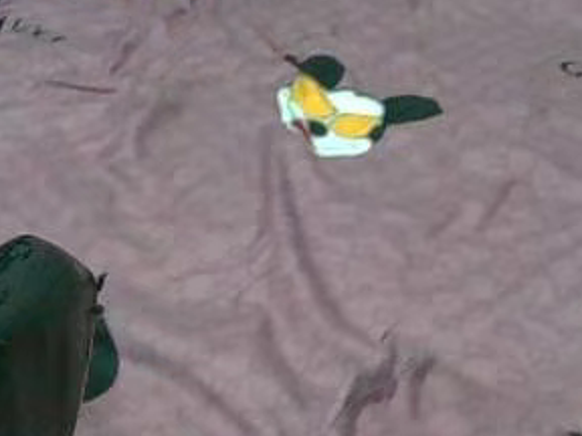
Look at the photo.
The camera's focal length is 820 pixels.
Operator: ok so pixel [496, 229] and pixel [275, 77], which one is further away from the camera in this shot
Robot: pixel [275, 77]
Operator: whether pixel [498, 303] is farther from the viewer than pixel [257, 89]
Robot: no
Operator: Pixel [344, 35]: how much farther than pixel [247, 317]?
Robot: about 26.6 centimeters
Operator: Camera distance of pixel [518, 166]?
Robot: about 58.8 centimeters
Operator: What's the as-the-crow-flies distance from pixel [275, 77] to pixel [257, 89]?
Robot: about 2.6 centimeters
